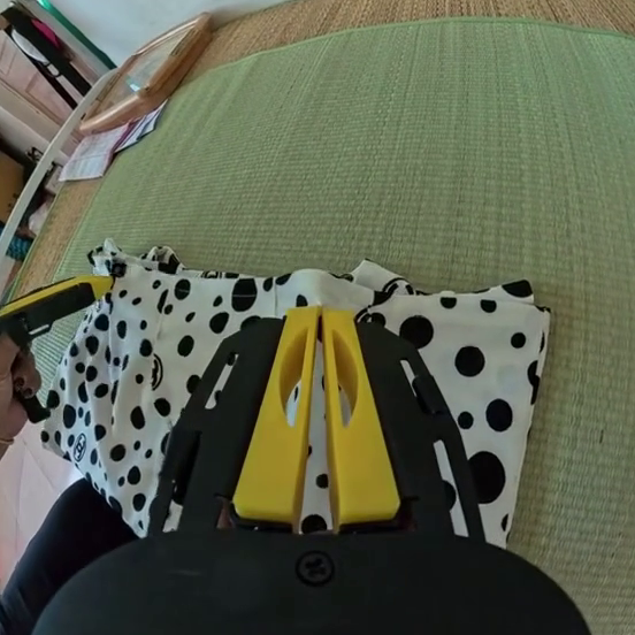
Q1. How far from the camera would you say pixel (x=377, y=193) is?
A1. 30.9 cm from the camera.

Q2. Which is closer to the camera if you compare pixel (x=459, y=180) and pixel (x=50, y=383)?
A2. It looks like pixel (x=459, y=180) is nearer.

Q3. What is the distance between the camera and pixel (x=458, y=64)?
A3. Maybe 32.3 cm.

Q4. For pixel (x=502, y=192) and pixel (x=561, y=314), which is farther from the camera?
A4. Pixel (x=502, y=192) is further away.

Q5. In this picture, how far from the camera is pixel (x=551, y=528)?
A5. About 16.4 cm from the camera.

